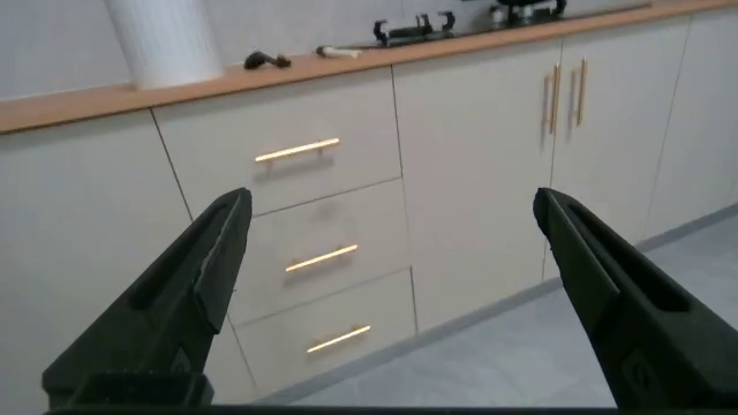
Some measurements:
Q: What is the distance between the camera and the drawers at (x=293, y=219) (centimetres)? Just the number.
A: 71.9
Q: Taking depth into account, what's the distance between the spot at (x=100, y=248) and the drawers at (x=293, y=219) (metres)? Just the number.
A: 0.315
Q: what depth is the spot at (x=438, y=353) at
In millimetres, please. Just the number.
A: 995
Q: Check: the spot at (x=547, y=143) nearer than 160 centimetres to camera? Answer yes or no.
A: yes
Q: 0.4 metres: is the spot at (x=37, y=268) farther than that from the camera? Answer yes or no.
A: yes
